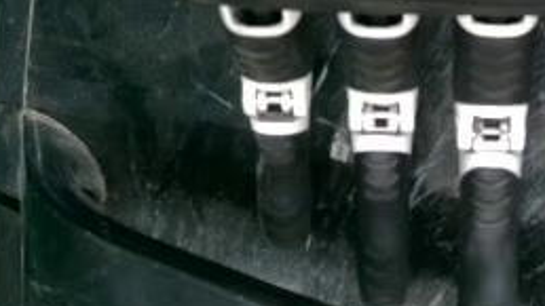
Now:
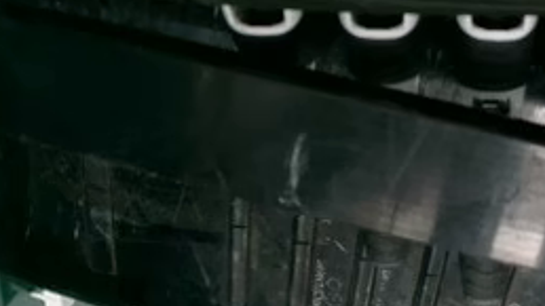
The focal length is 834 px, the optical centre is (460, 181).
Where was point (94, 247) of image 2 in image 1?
out of view
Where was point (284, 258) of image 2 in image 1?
out of view
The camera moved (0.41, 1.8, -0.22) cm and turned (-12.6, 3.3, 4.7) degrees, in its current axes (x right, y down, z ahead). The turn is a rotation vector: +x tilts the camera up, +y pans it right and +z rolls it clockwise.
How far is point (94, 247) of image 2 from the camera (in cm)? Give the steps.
In image 1: out of view, so can't triangulate
Depth ~ 21.0 cm
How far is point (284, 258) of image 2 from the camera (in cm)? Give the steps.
In image 1: out of view, so can't triangulate
Depth ~ 20.3 cm
